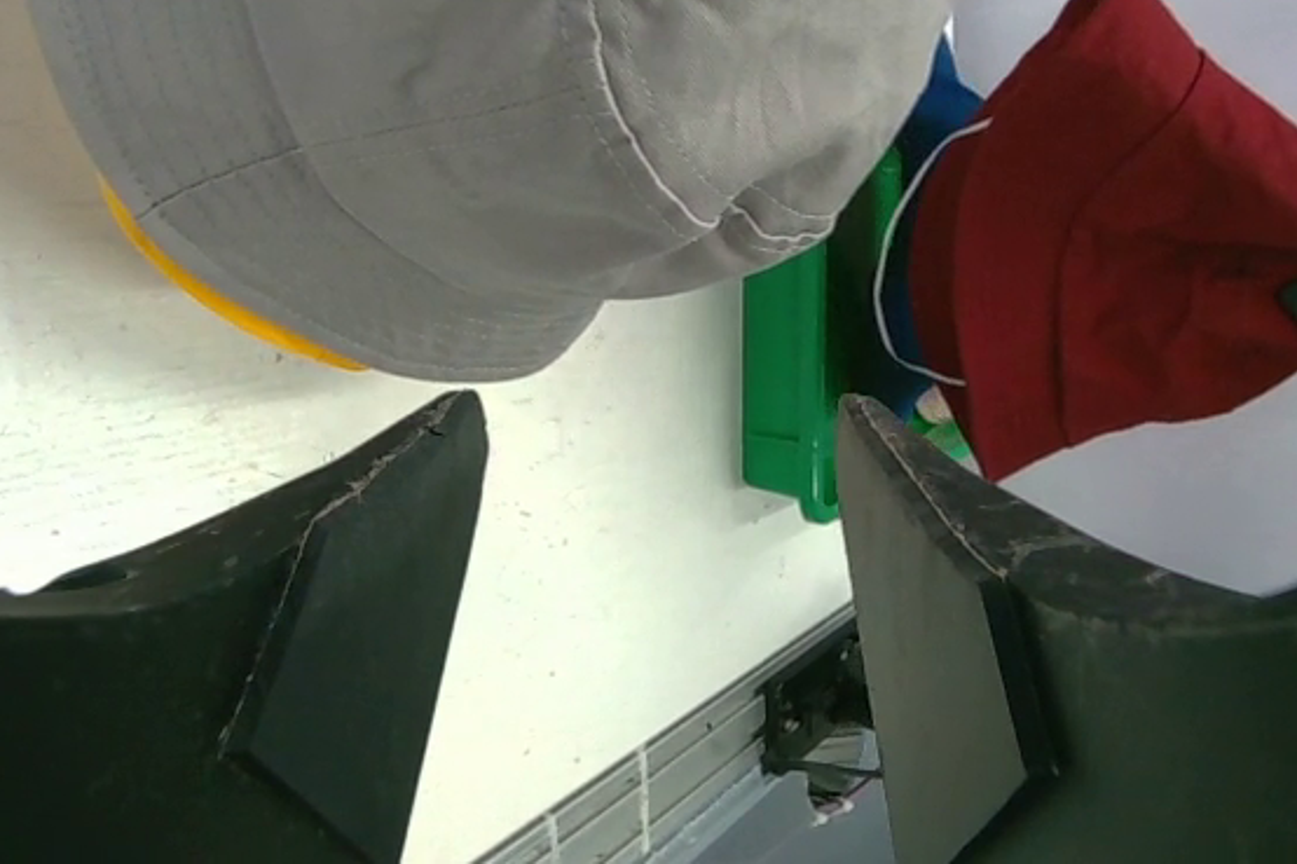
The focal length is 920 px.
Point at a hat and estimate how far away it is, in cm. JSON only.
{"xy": [450, 45], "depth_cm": 17.1}
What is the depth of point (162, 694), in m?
0.06
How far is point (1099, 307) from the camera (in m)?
0.44
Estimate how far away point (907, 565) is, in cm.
9.8
